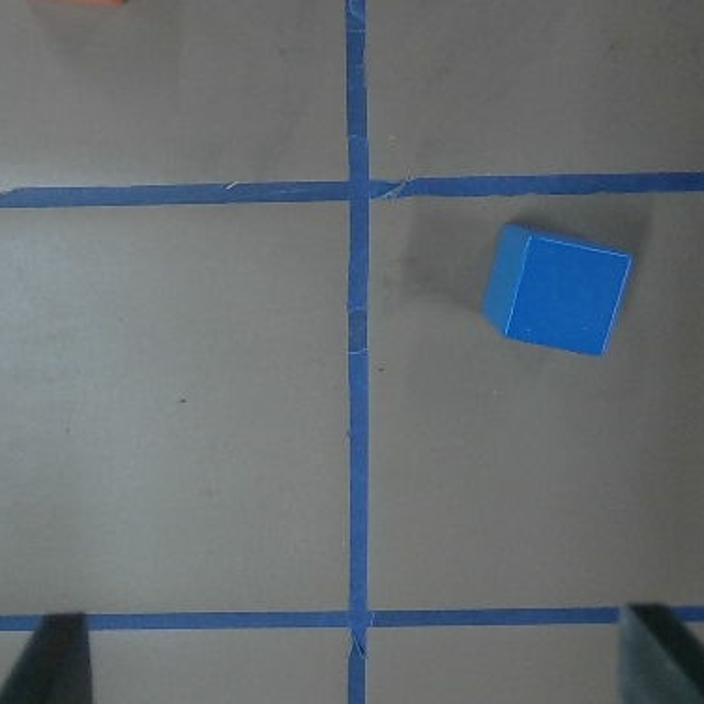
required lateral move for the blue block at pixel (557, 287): right
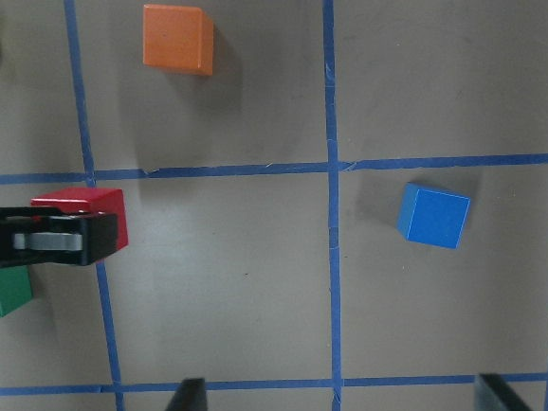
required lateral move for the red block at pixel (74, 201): left
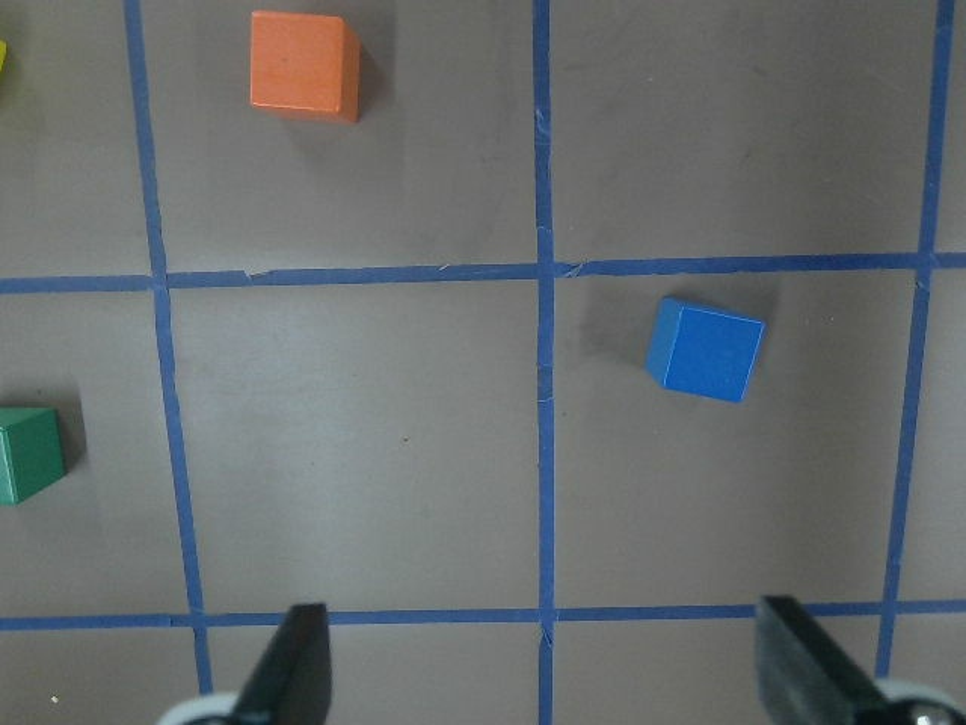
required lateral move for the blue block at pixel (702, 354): right
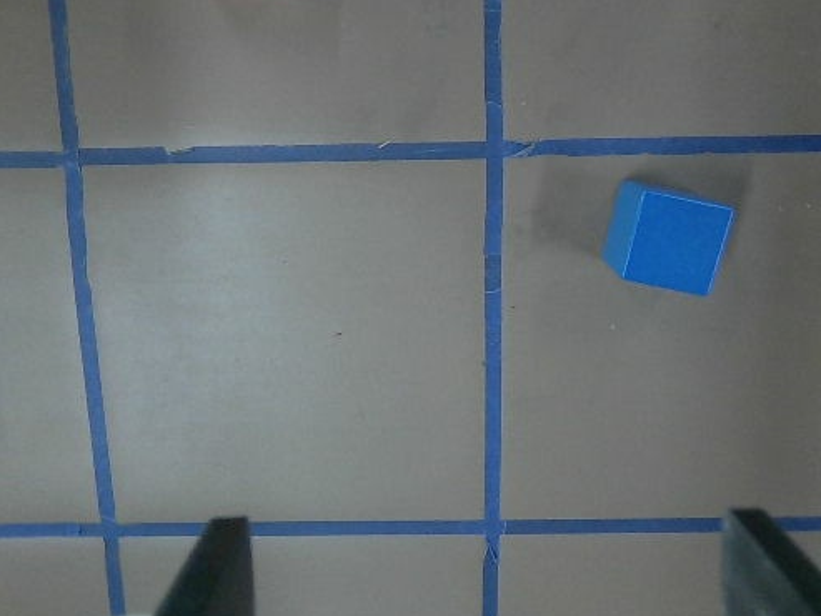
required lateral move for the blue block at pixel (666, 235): right
